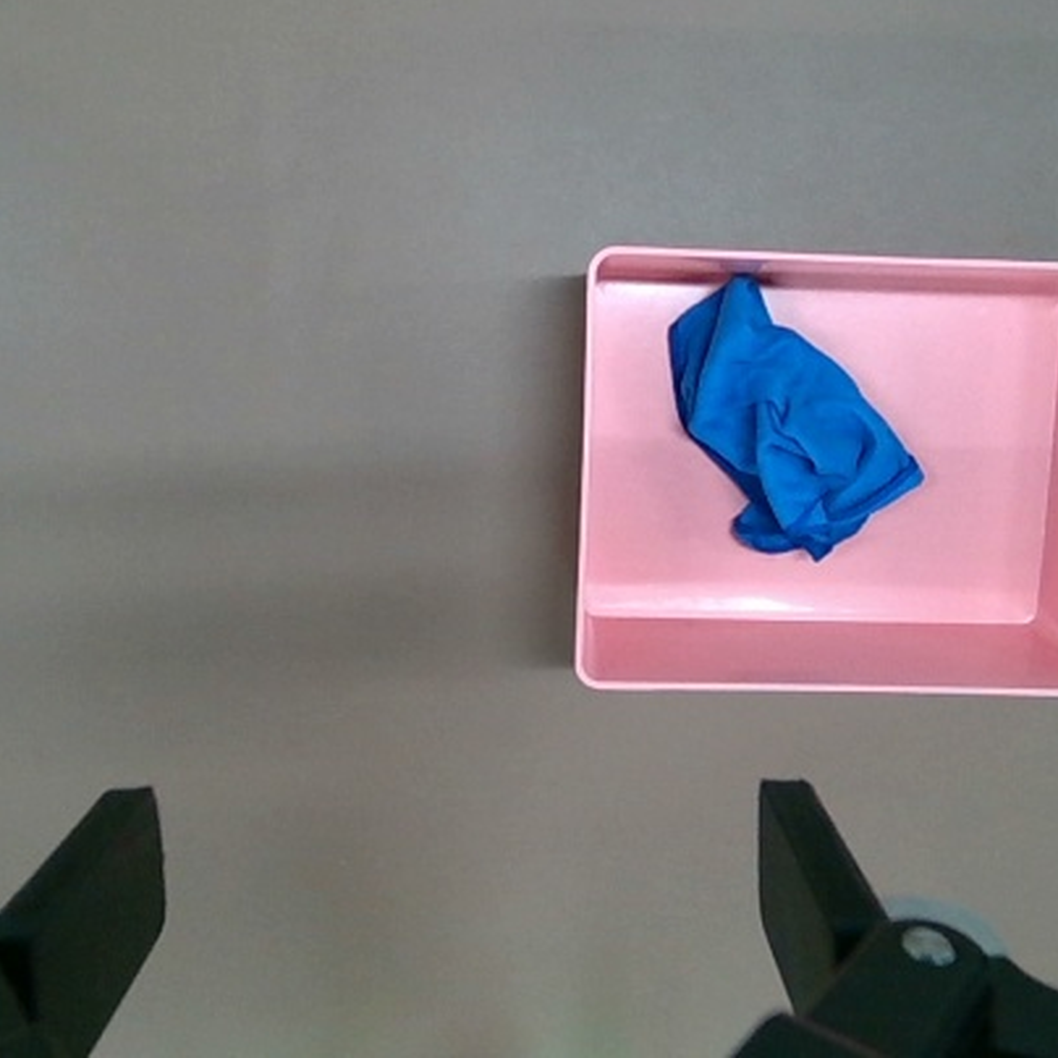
(1) Can u tell how long the cloth is
Options: 6.7 inches | 4.2 inches
Solution: 6.7 inches
(2) Edge to edge, how wide is the cloth?
Options: 3.6 inches | 14.3 inches | 1.8 inches | 7.2 inches
Solution: 3.6 inches
